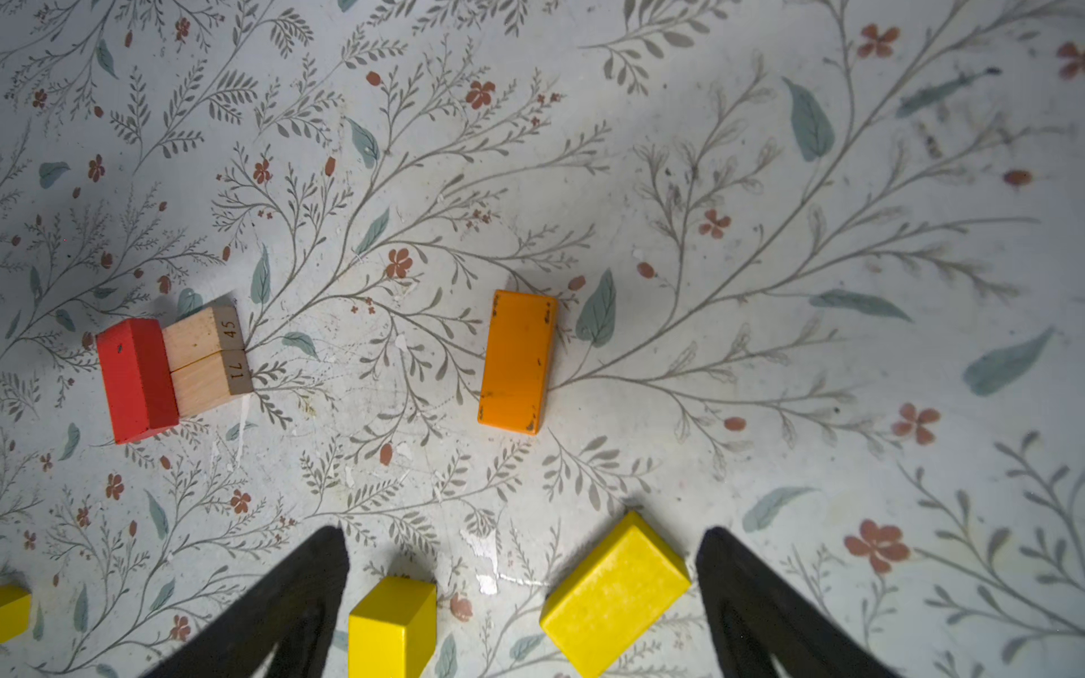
real length of the orange brick at (518, 363): 2 inches
the orange brick at (518, 363) est. width: 1 inch
the yellow cube camera depth: 7 inches
the orange brick at (518, 363) to the yellow brick at (613, 594) straight line: 4 inches
